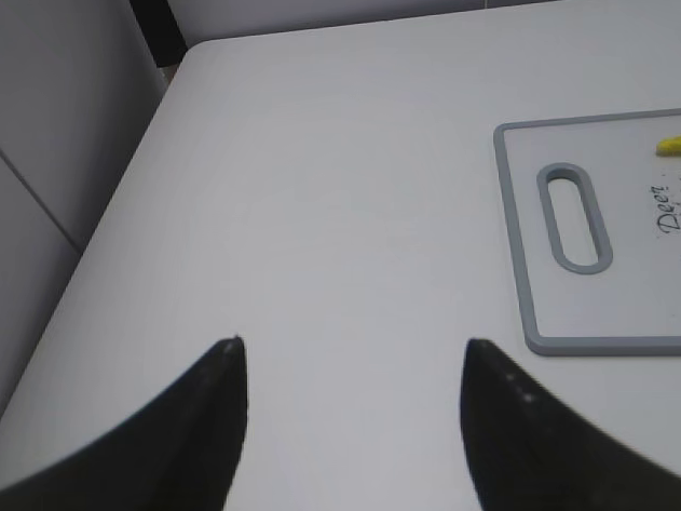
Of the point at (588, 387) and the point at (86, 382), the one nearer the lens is the point at (588, 387).
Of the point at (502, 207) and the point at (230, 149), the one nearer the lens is the point at (502, 207).
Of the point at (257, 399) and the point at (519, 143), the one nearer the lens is the point at (257, 399).
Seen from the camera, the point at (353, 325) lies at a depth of 39 cm.
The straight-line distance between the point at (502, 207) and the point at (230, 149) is 28 cm.
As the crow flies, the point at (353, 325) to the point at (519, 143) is 23 cm.
